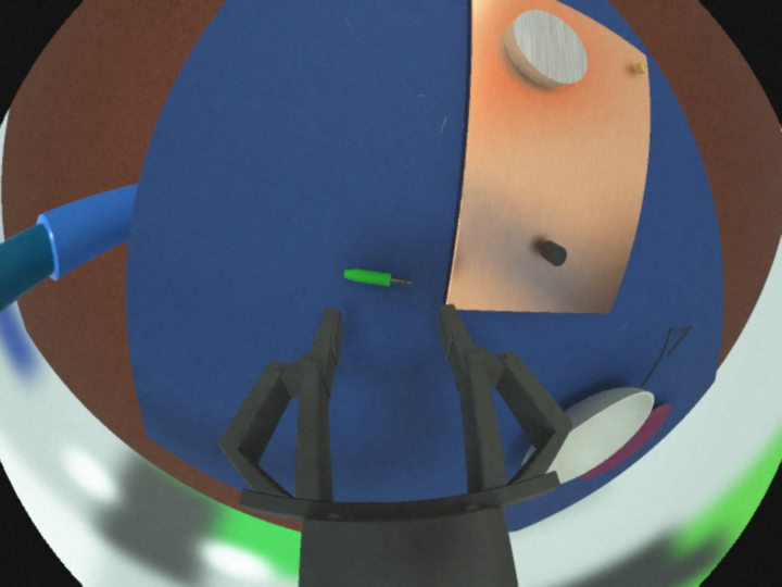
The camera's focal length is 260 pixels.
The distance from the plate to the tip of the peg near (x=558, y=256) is 1.2 cm.
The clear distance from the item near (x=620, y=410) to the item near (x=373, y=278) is 19.6 cm.
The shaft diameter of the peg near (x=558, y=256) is 1.2 cm.
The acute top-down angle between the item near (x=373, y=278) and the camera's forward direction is 80 deg.
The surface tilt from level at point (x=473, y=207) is 0 deg.
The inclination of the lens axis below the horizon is 63 deg.
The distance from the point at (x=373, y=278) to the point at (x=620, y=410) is 35.3 cm.
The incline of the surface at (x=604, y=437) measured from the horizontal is 45 deg.
